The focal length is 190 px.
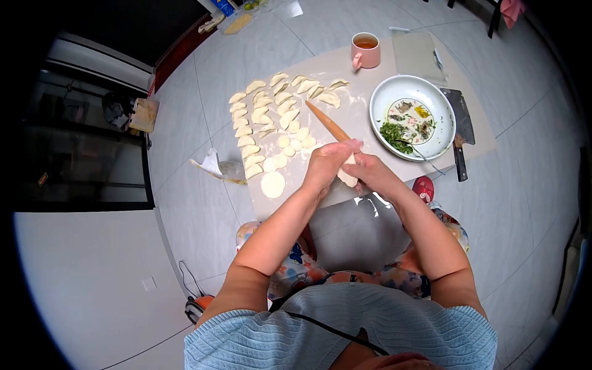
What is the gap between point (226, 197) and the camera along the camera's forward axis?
1007 mm

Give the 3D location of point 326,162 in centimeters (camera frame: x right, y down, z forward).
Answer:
(4.0, -5.0, 33.7)

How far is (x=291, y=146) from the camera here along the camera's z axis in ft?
1.78

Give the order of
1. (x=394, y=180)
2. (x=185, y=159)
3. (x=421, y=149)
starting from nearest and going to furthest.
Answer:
1. (x=394, y=180)
2. (x=421, y=149)
3. (x=185, y=159)

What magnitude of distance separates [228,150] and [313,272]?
0.83 meters

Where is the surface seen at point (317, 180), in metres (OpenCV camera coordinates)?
(0.025, -0.019, 0.339)

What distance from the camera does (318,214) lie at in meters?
0.88

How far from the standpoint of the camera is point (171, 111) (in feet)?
4.02

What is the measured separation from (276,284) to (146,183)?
1.51m

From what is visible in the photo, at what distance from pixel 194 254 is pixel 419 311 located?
134.3 centimetres

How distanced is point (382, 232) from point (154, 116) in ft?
6.80

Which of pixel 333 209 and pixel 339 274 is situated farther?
pixel 333 209

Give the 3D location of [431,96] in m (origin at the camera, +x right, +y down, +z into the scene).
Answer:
(0.366, -0.269, 0.405)

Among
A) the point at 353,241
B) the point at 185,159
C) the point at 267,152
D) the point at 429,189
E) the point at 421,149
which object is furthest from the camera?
the point at 185,159

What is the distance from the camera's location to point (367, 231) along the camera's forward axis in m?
0.80

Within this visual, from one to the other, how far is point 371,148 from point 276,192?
0.29 metres

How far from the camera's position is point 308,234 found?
82.8cm

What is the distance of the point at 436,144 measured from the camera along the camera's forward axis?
0.41m

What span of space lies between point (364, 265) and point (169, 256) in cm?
139.4

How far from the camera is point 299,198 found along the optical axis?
348 mm

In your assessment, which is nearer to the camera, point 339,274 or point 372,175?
point 372,175

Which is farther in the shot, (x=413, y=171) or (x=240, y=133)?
(x=240, y=133)

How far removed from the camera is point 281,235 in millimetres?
342
